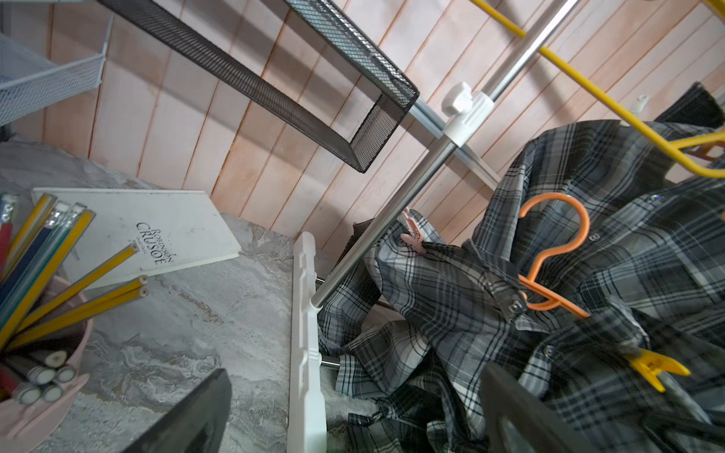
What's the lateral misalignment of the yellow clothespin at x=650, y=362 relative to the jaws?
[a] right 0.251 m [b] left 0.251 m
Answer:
[a] right 0.251 m
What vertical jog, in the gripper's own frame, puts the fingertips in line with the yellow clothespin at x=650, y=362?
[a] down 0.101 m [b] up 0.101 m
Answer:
[a] down 0.101 m
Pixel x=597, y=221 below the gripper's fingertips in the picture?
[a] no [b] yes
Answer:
[a] no
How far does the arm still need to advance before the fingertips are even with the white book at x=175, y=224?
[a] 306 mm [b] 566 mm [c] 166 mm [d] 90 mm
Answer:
[a] 306 mm
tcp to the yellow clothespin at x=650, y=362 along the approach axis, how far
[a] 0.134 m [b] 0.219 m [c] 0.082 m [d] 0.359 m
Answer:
[c] 0.082 m
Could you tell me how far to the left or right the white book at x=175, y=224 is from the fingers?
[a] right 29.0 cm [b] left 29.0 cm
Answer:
[b] left 29.0 cm
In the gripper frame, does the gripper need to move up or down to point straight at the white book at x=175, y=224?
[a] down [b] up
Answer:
[a] down
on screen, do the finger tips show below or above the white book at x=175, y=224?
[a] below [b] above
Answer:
[a] below
